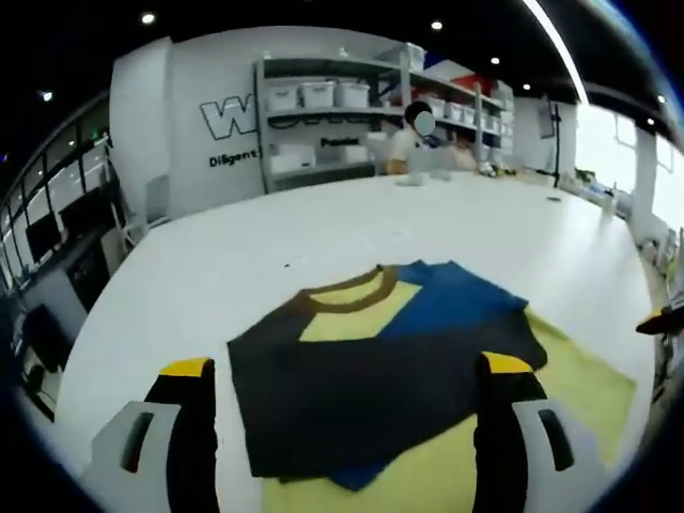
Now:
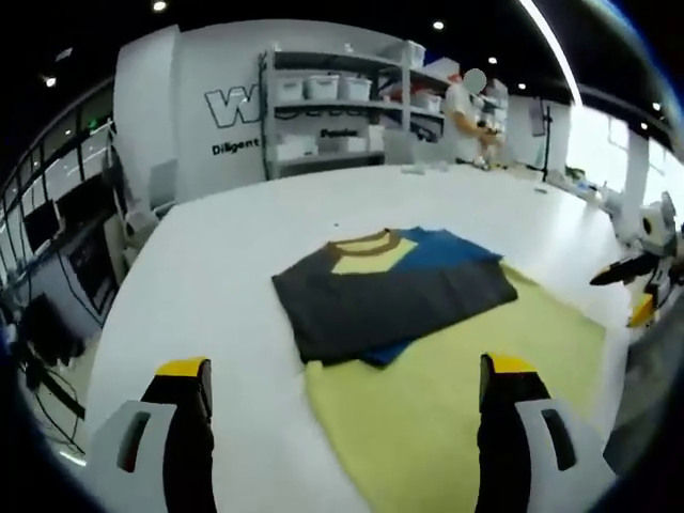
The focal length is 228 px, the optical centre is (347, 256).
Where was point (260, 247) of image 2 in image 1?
[198, 294]
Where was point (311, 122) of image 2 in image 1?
[310, 131]
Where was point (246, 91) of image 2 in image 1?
[241, 101]
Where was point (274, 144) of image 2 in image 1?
[268, 156]
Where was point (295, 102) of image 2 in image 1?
[290, 110]
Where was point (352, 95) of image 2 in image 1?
[349, 102]
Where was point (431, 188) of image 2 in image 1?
[426, 204]
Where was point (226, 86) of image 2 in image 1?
[220, 96]
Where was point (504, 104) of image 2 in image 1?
[510, 105]
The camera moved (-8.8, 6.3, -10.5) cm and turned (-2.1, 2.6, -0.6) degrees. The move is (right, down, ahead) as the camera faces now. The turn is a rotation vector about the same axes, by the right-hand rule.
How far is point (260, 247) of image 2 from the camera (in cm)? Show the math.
Match in image 1: (198, 294)
Lens distortion: too large to triangulate
Depth ~ 39.4 cm
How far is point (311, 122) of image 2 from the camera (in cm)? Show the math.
Match in image 1: (310, 131)
Lens distortion: too large to triangulate
Depth ~ 233.5 cm
